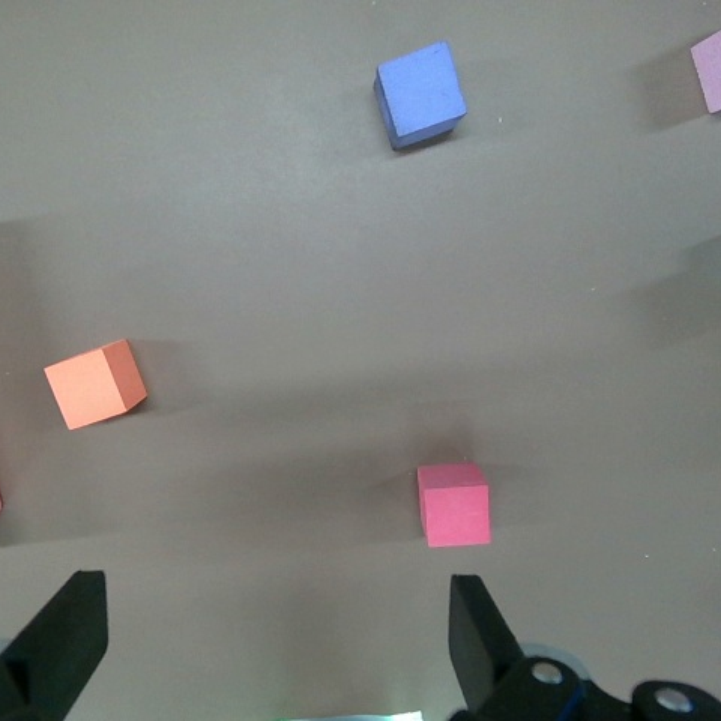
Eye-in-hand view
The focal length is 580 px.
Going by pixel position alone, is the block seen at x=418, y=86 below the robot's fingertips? No.
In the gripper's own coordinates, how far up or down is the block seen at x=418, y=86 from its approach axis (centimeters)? Up by 26.0 centimeters.
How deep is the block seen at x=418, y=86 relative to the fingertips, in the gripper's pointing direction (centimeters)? Approx. 32.5 centimeters.
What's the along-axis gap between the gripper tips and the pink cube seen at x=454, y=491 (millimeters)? Approx. 358 millimeters.
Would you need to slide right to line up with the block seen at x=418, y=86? Yes.
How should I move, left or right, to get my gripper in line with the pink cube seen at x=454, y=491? Right.
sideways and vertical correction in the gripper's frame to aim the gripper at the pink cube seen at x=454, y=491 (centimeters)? Right by 13.4 centimeters / down by 8.3 centimeters.
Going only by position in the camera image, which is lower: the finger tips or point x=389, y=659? Point x=389, y=659.
